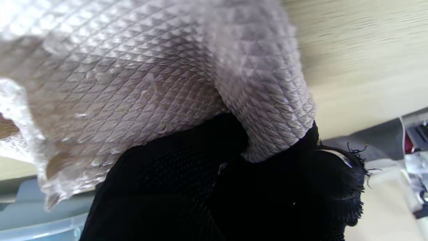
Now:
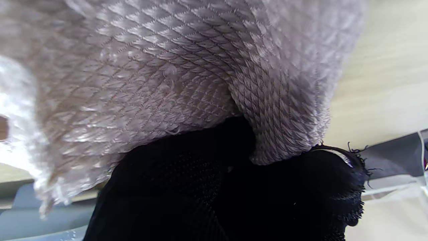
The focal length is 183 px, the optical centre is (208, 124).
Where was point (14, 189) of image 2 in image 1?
[16, 185]
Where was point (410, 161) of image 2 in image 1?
[392, 146]
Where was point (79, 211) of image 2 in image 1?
[76, 202]
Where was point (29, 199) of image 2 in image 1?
[32, 192]
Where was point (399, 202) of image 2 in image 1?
[380, 184]
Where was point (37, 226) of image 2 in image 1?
[39, 216]
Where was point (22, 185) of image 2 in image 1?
[23, 181]
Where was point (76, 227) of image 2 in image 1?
[75, 215]
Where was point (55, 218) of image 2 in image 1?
[54, 209]
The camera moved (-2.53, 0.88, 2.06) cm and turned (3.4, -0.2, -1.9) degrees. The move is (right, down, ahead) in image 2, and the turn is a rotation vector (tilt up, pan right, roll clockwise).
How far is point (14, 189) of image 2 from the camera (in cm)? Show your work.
In image 1: (16, 185)
Lens distortion: too large to triangulate
Depth by eye ≈ 20.0 cm
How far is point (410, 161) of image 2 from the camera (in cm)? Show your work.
In image 1: (392, 146)
Lens distortion: too large to triangulate
Depth by eye ≈ 46.3 cm
